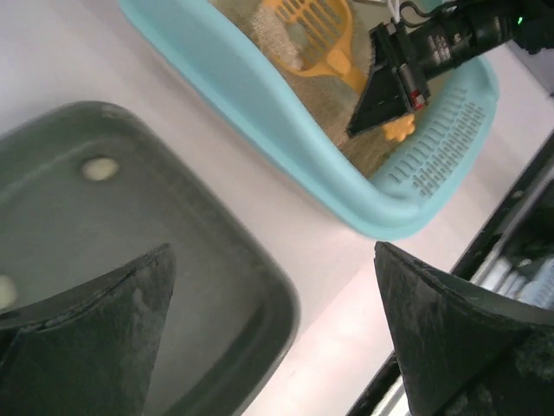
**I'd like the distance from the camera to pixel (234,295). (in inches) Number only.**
16

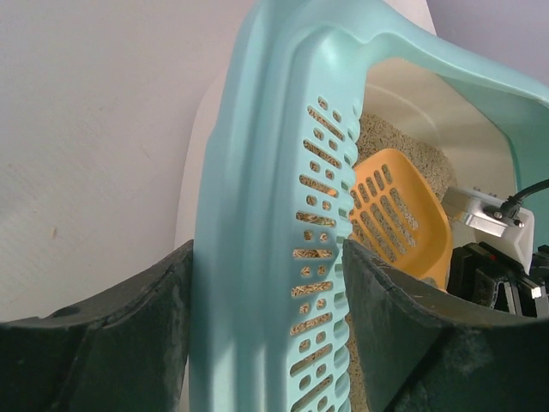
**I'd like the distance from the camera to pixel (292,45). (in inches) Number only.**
6

